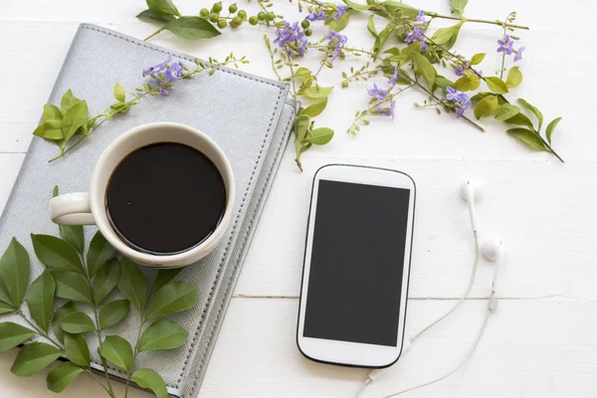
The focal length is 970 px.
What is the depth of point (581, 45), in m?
0.697
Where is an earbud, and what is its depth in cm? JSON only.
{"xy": [495, 257], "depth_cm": 66.0}
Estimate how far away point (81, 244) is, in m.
0.611
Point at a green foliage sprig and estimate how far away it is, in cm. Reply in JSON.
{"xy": [79, 108], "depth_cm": 62.7}
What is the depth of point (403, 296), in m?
0.651
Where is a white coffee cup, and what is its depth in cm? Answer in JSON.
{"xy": [107, 166], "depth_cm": 56.7}
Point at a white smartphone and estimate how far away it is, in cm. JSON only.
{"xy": [356, 266], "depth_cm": 65.7}
